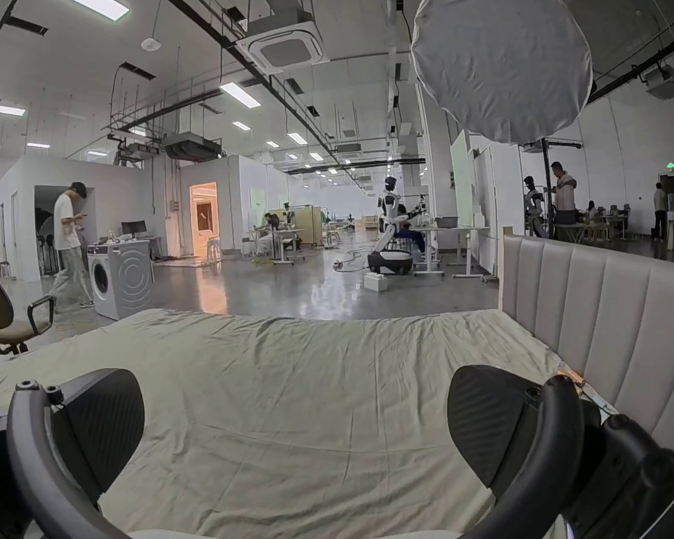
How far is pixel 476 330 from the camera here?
0.997m

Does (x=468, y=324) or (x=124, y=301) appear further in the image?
(x=124, y=301)

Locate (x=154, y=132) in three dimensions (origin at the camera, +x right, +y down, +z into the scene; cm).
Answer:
(-509.1, -382.4, 579.9)

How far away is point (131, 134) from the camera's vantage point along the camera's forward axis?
16.373ft

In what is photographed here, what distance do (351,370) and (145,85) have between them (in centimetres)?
820.4

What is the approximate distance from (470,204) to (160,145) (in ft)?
24.869

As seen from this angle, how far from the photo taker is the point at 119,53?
10.699 ft

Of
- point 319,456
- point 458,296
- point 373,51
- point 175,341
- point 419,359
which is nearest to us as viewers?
point 319,456

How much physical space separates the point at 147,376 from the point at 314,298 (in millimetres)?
2674

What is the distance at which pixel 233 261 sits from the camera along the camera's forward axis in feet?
21.296

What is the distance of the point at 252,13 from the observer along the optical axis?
3.455 meters

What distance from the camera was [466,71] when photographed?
2.974 ft

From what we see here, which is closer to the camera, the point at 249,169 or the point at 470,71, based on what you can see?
the point at 470,71

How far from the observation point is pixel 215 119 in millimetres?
6640

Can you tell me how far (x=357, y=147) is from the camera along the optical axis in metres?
7.492

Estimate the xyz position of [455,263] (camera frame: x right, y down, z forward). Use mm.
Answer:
(2118, -60, 4592)

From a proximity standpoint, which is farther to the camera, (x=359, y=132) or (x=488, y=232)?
(x=359, y=132)

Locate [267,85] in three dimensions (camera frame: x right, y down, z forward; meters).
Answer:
(-1.196, -3.417, 4.164)

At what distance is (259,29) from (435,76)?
277.9 cm

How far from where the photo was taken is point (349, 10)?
3.730 metres

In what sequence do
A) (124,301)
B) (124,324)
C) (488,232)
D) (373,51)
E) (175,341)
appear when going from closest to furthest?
(175,341) < (124,324) < (124,301) < (488,232) < (373,51)

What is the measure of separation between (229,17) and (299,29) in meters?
2.563

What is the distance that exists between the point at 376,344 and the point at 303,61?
3.812m
